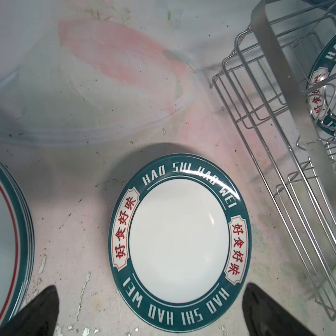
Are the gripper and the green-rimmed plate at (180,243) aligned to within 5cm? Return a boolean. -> False
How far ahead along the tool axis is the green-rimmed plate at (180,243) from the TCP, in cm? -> 11.5cm
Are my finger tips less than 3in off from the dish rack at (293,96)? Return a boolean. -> False
